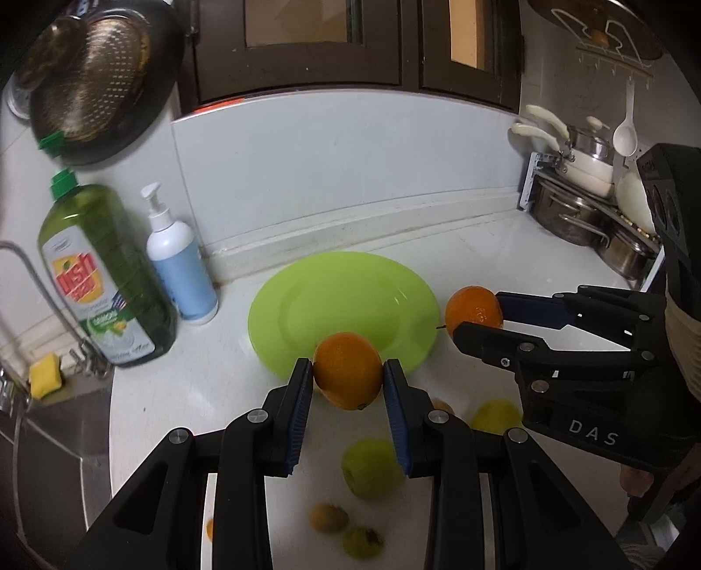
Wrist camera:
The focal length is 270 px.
Between the empty green plate near (306,302) and the white pump bottle near (179,267), the one closer to the camera is the white pump bottle.
The actual distance between the green apple near (370,467) and pixel (426,139) is close to 46.2cm.
In the real scene, the rack near (532,179) and the white pump bottle near (179,267) are separated by 73.8cm, point to point.
The rack near (532,179) appears at a camera distance of 50.5cm.
Depth-wise, of pixel (522,485) and the green apple near (370,467), the nearer is pixel (522,485).
Pixel (454,278) sits 37.3cm from the camera.
